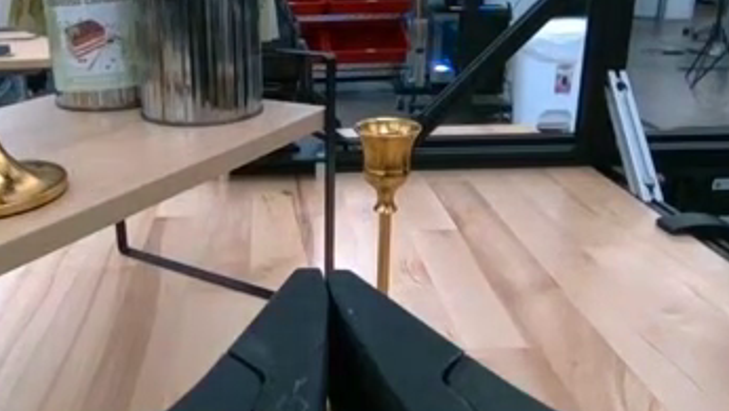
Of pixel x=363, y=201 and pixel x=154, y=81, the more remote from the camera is pixel x=363, y=201.
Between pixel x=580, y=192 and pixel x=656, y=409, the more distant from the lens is pixel x=580, y=192.
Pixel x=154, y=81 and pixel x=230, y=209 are 0.284 m apart.
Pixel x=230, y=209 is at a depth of 0.654 m.
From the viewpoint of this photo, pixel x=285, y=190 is 0.703 m away.
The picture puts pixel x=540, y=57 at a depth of 3.805 m.
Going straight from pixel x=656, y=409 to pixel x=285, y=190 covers 0.405 m.
